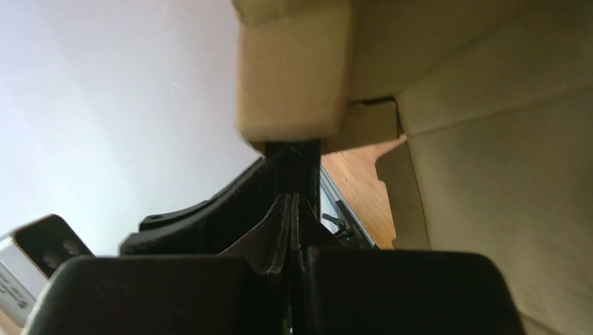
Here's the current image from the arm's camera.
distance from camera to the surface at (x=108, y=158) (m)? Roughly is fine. 0.62 m
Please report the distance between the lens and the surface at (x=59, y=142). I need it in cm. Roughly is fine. 60 cm
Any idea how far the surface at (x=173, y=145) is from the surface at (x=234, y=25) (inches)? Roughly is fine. 11 in
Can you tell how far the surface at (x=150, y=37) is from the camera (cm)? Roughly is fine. 56 cm
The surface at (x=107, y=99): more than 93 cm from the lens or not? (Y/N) N
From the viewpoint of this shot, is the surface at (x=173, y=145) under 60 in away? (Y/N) Y
